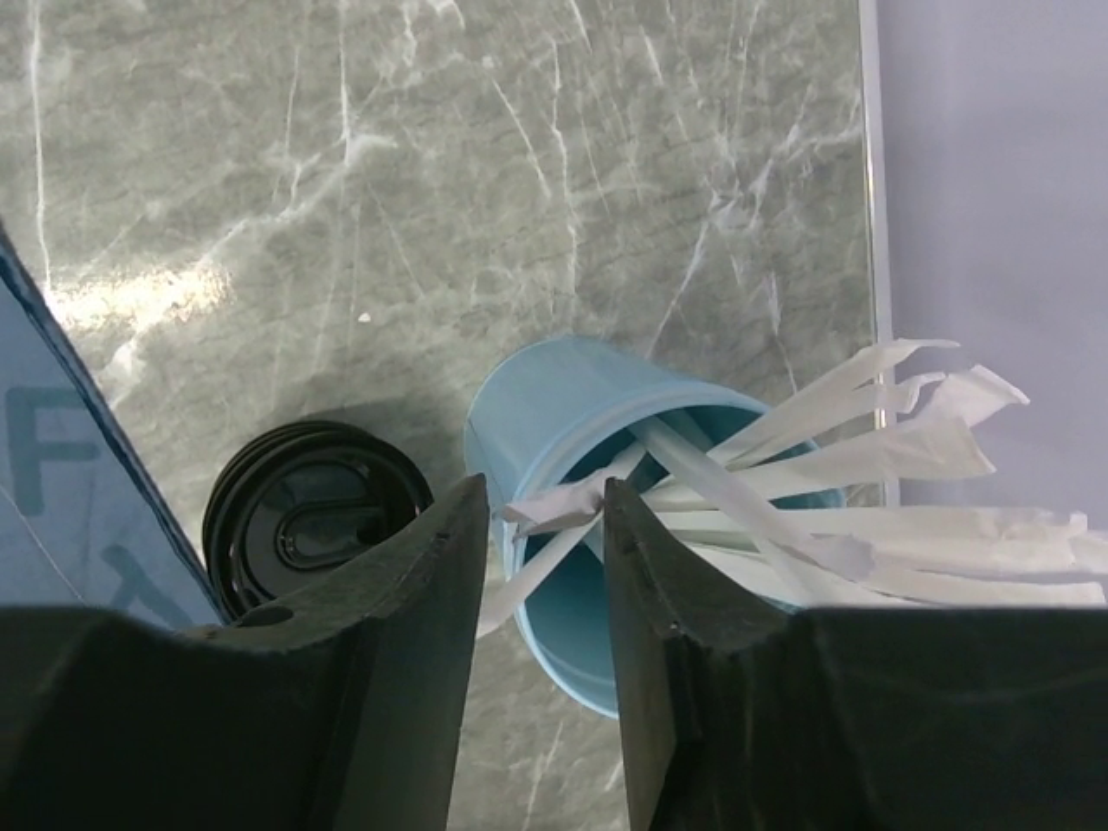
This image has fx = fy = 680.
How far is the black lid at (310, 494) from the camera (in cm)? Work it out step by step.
True size ≈ 8.3 cm
Opposite edges: (204, 553), (394, 448)
Size in pixels = √((394 - 204)² + (553 - 448)²) = 217 px
Distance from the camera = focal length · true size / size in pixels = 680 · 8.3 / 217 = 26.0 cm
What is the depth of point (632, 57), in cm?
31.7
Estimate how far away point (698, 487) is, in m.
0.21
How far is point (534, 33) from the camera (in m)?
0.30
